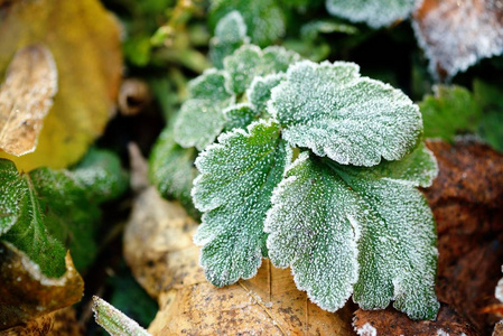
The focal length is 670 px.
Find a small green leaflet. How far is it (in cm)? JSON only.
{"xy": [361, 223], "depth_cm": 16.0}
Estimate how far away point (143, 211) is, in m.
0.202
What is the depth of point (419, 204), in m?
0.168
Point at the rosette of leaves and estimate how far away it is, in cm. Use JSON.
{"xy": [313, 180], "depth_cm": 16.2}
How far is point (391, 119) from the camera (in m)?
0.162
